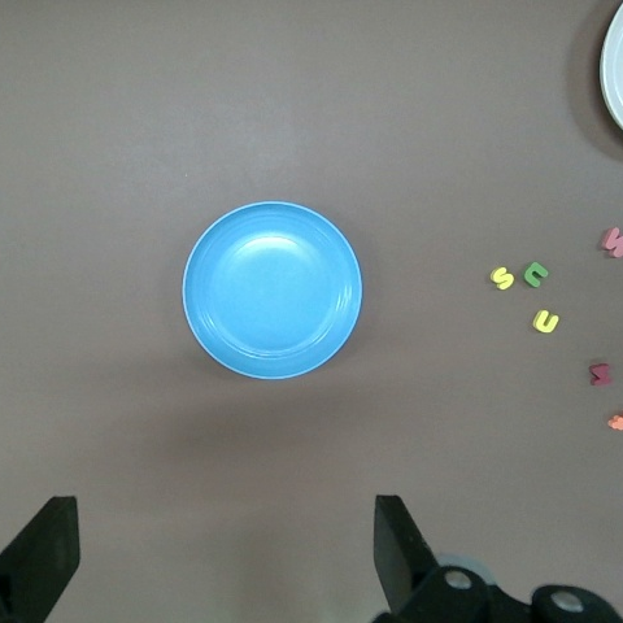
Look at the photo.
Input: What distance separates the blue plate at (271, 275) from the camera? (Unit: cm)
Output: About 56.9cm.
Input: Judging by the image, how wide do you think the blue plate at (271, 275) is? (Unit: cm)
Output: About 19.7cm.
